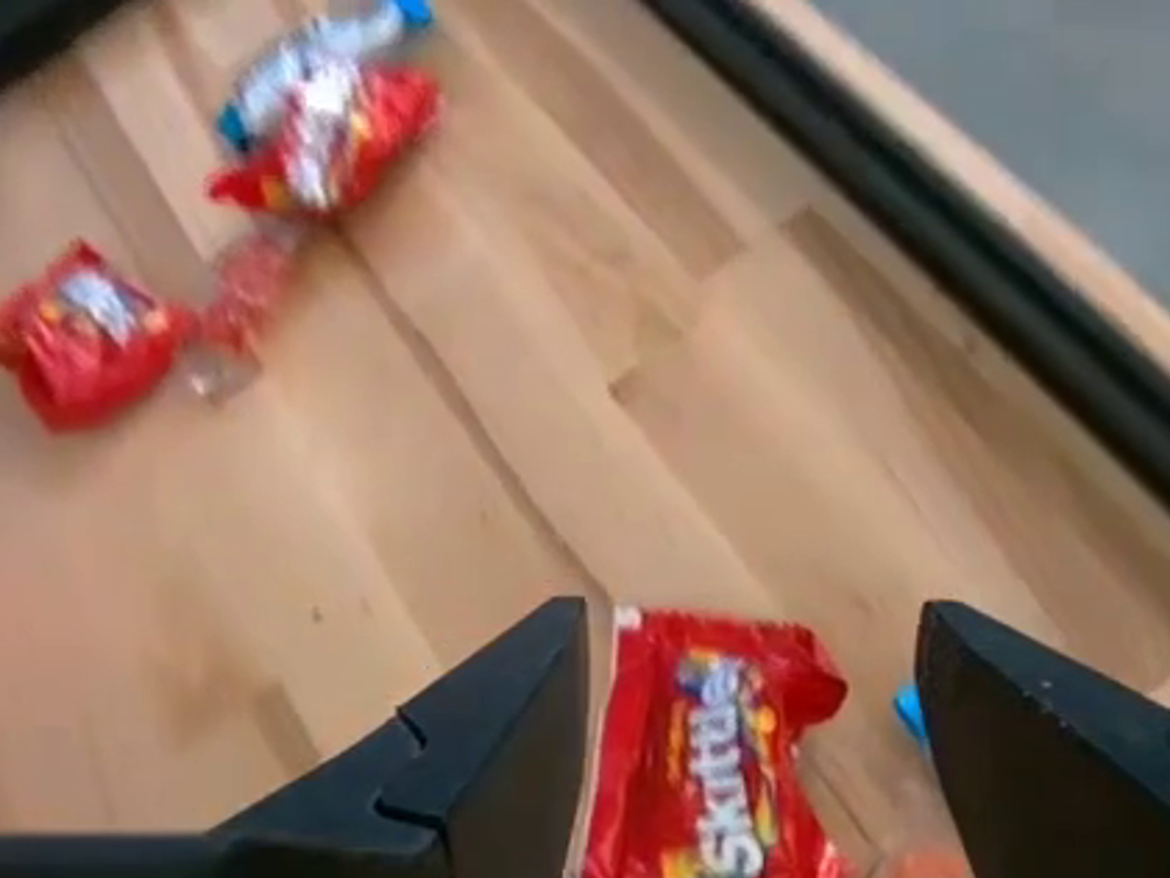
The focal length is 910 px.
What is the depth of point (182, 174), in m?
0.346
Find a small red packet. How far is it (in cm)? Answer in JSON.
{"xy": [711, 848], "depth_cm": 21.6}
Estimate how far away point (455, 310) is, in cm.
30.2
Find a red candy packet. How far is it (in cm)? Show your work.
Pixel: (366, 110)
Endpoints: (266, 210), (395, 71)
Apparent span = √((395 − 266)² + (210 − 71)²) = 190 px
Physical span ≈ 6.7 cm
Distance = focal length × physical span ÷ apparent span = 910 × 6.7 ÷ 190 = 32.1 cm
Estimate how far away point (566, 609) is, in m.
0.101
